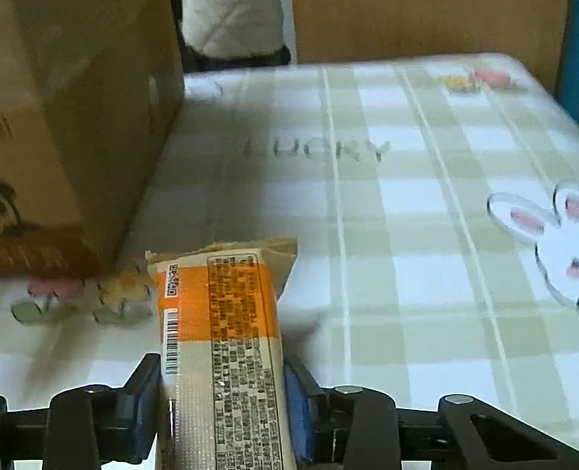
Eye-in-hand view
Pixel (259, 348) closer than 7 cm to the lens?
No
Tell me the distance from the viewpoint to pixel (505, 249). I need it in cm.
Approx. 24.1 cm
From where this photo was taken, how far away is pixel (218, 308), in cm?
Approx. 13.4 cm
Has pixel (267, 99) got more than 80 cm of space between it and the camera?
No
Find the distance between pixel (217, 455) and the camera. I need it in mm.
Approx. 99 mm
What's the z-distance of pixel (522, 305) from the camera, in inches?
Approx. 8.4 in
